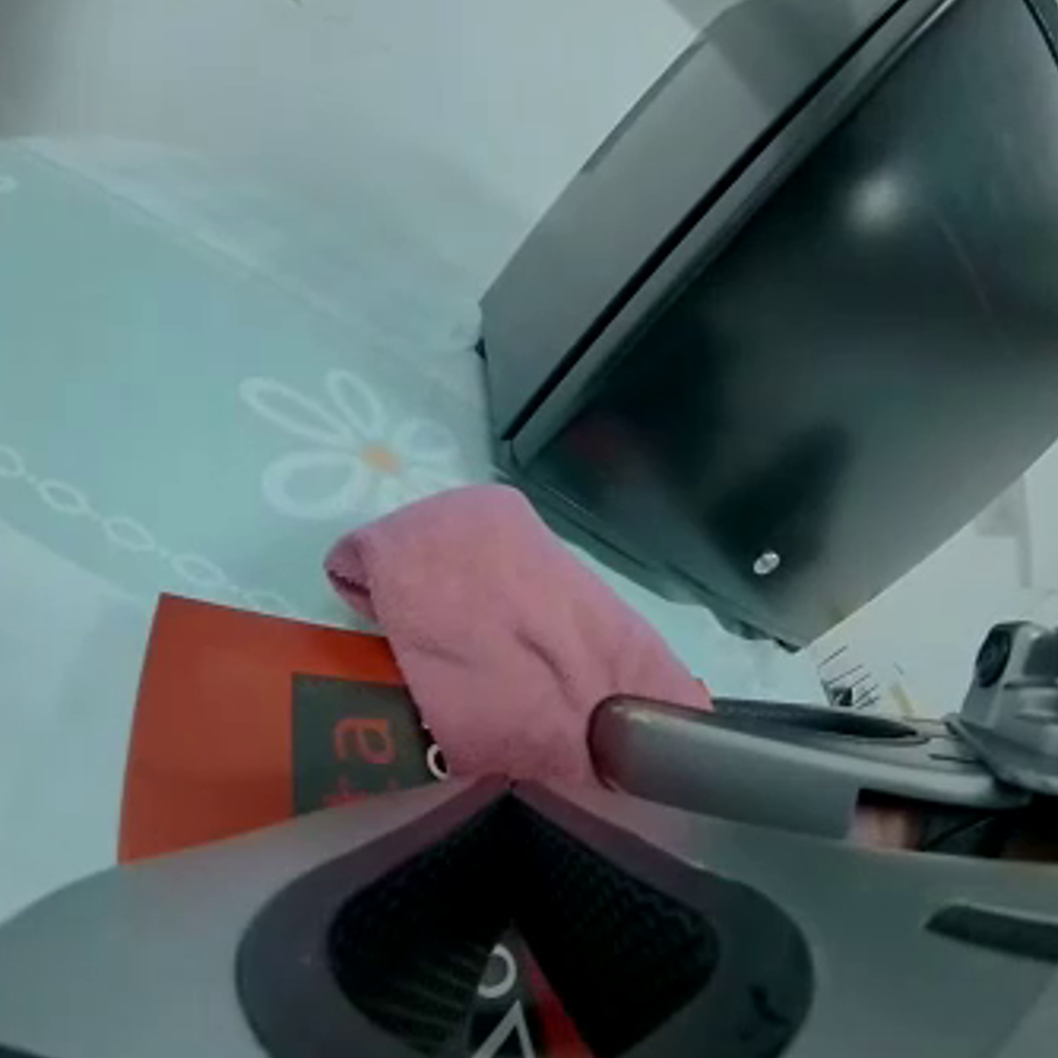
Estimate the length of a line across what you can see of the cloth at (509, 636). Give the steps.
Physical span ≈ 8.7 cm
Edges: (413, 505), (591, 748)
Span in the image = √((591 − 413)² + (748 − 505)²) = 301 px
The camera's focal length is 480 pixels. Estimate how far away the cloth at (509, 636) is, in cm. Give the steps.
Distance = focal length × physical span / span in the image = 480 × 8.7 / 301 = 13.9 cm
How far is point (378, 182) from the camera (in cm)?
63.0
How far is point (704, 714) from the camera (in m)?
0.115
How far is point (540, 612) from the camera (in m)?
0.137
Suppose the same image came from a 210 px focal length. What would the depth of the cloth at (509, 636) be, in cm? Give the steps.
Distance = focal length × physical span / span in the image = 210 × 8.7 / 301 = 6.1 cm
